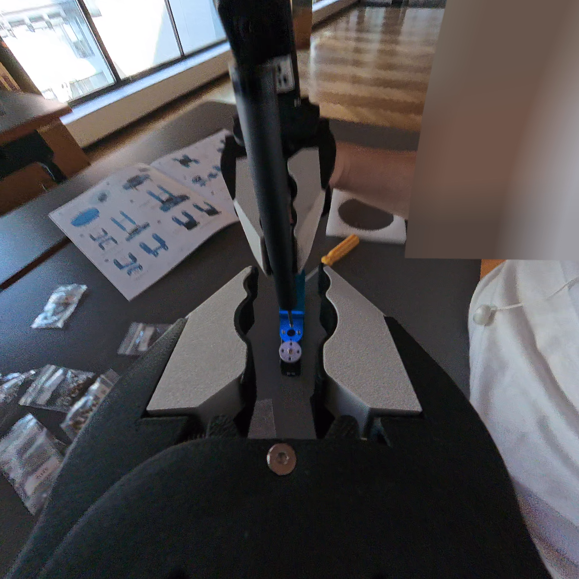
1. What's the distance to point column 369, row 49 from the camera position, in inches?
179.4in
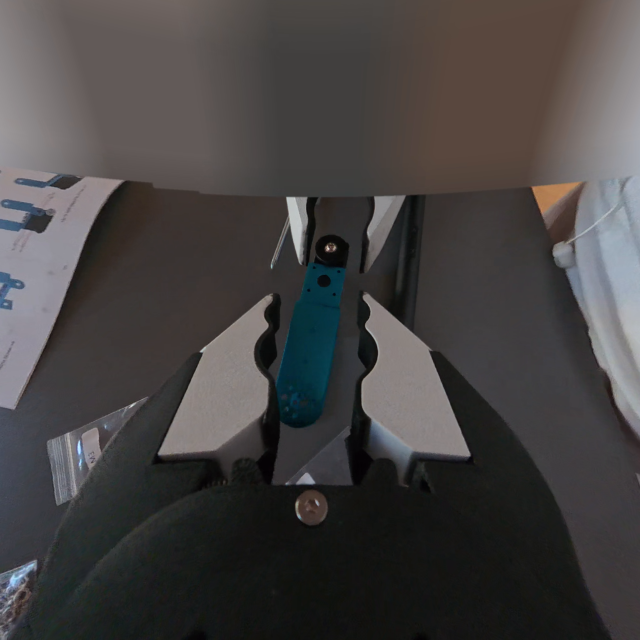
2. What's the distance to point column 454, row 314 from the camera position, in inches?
7.9in
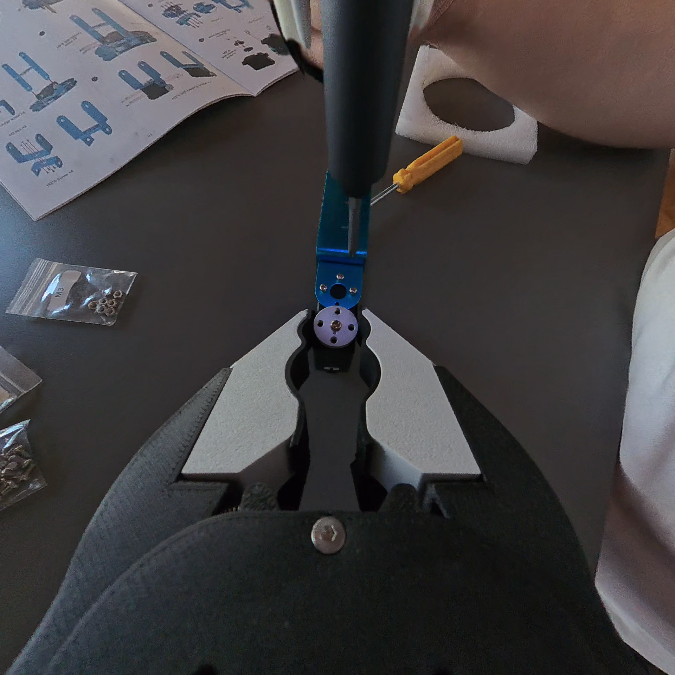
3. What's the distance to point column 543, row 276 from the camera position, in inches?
8.0in
